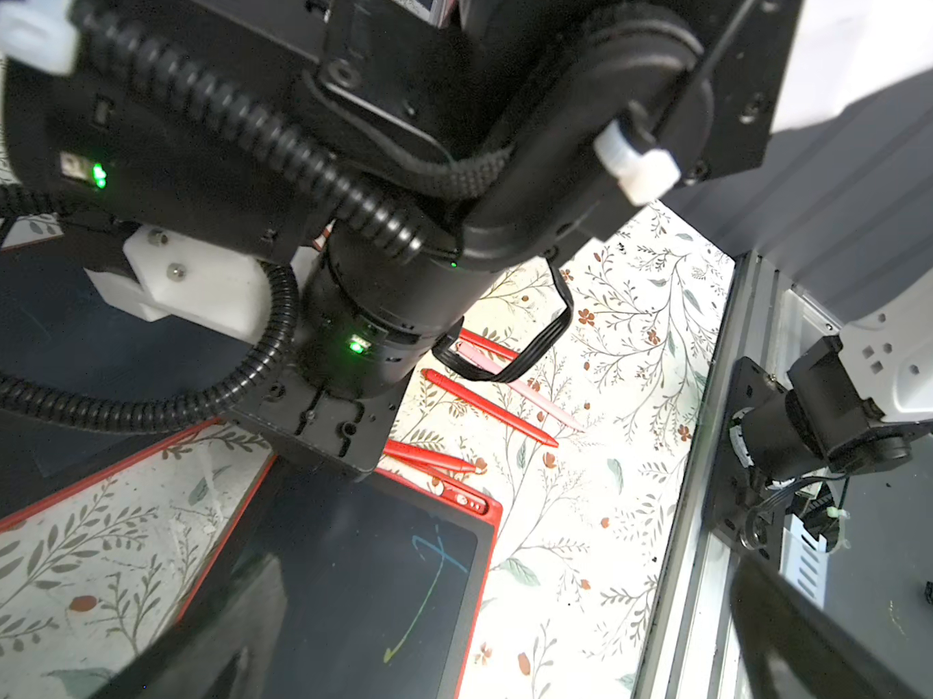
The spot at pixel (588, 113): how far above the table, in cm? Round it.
26 centimeters

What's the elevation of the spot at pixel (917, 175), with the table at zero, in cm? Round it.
17 centimeters

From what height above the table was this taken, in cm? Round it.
29 centimeters

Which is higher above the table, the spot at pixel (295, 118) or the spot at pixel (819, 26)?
The spot at pixel (819, 26)

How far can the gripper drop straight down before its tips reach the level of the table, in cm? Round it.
20 centimeters

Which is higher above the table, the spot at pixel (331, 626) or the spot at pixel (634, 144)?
The spot at pixel (634, 144)

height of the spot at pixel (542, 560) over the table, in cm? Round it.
0 centimeters

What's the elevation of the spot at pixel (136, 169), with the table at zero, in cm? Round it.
21 centimeters

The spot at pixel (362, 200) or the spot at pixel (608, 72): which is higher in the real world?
The spot at pixel (608, 72)

